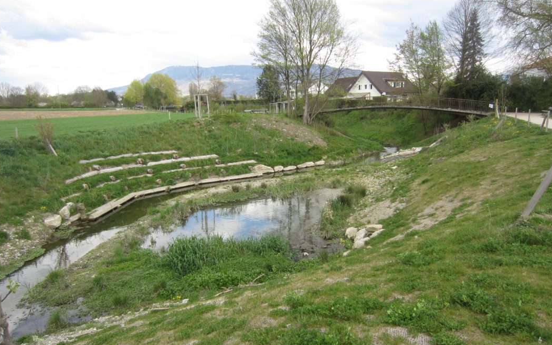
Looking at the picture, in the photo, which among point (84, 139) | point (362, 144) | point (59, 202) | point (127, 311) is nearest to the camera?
point (127, 311)

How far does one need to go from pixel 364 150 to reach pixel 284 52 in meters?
14.9

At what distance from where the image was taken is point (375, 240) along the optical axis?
980cm

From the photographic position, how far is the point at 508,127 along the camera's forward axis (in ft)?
58.8

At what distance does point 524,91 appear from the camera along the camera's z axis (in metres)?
30.0

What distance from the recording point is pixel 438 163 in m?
16.1

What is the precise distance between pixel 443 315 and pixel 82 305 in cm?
863

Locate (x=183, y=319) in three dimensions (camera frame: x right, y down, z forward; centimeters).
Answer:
(-176, 280, 597)

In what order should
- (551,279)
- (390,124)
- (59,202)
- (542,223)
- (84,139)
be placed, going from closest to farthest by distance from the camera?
(551,279)
(542,223)
(59,202)
(84,139)
(390,124)

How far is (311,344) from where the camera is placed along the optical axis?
4.19 metres

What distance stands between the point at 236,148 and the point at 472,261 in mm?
24260

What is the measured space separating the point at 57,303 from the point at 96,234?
19.4 ft

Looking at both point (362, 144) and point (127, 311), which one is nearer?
point (127, 311)

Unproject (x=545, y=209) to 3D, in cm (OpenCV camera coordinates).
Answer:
(586, 80, 684)

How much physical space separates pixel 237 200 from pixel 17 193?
35.0 ft

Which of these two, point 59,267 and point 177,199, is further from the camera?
point 177,199

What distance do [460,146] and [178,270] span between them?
16.3 m

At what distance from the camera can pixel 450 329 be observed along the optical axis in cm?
412

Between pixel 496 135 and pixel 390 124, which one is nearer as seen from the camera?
pixel 496 135

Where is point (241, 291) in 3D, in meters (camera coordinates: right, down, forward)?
(-0.83, 2.87, 7.55)

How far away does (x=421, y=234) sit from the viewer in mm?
8352

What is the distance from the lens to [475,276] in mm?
5083

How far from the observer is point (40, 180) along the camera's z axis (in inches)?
655
